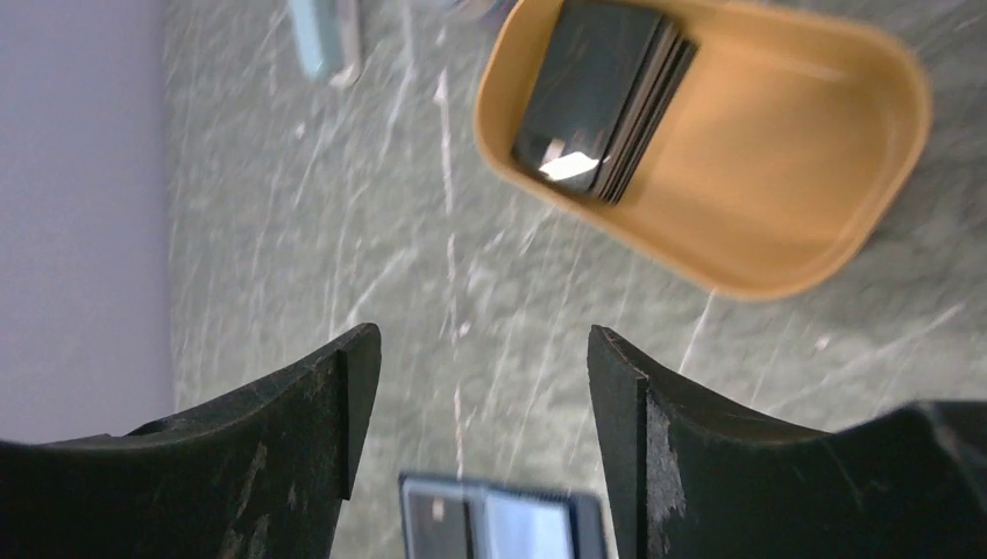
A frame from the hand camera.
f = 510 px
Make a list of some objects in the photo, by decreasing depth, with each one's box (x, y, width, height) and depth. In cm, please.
1. light blue plastic object: [289, 0, 73, 87], 37.8 cm
2. light blue plastic object: [399, 473, 207, 86], 32.8 cm
3. orange tray: [474, 0, 457, 299], 21.5 cm

